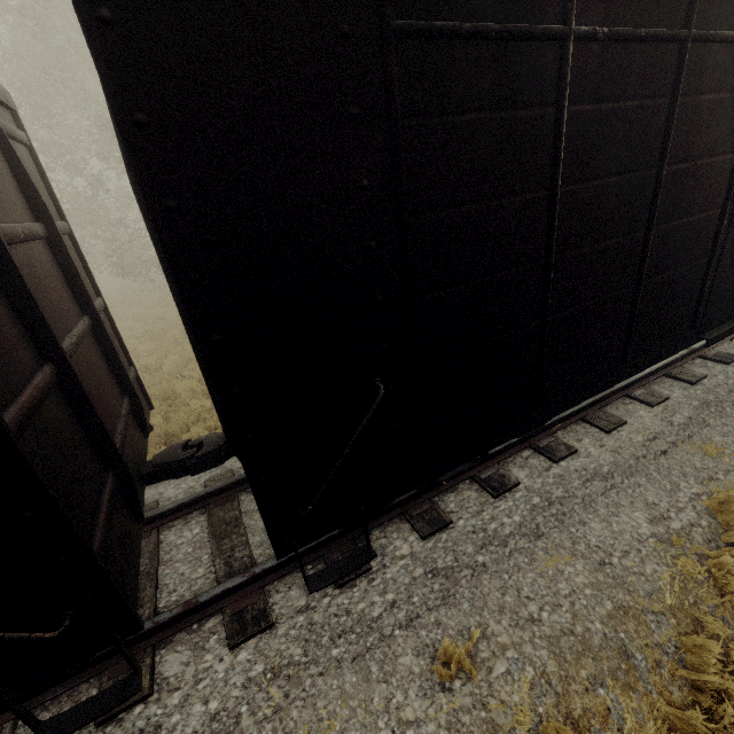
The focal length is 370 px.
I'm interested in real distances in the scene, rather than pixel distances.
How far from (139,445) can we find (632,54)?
5534 millimetres

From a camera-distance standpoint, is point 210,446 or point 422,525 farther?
point 422,525

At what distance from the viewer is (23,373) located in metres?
2.14

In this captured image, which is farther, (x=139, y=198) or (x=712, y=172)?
(x=712, y=172)

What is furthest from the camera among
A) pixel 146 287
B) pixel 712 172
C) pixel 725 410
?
pixel 146 287

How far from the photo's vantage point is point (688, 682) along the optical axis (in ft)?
10.0

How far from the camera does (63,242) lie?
3.38m

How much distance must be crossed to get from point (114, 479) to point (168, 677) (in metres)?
1.84

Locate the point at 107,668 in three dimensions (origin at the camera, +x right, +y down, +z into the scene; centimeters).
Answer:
(-228, 264, 322)

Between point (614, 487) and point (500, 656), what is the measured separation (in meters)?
2.52

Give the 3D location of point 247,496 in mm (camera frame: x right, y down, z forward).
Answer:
(-1626, 1751, 4980)

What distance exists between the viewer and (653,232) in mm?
3414

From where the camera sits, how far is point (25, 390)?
205 centimetres

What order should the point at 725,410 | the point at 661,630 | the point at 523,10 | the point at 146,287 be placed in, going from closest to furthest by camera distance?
the point at 523,10 < the point at 661,630 < the point at 725,410 < the point at 146,287

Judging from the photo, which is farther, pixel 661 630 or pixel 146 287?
pixel 146 287

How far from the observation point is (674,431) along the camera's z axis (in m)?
5.08

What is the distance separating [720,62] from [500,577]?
197 inches

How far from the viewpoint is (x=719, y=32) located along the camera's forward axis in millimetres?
2918

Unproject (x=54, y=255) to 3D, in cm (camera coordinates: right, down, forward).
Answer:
(-288, -103, 338)

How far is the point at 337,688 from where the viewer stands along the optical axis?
304 centimetres

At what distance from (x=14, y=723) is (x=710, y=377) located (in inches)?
368

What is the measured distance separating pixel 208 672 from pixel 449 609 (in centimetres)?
219

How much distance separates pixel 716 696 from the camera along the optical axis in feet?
9.45
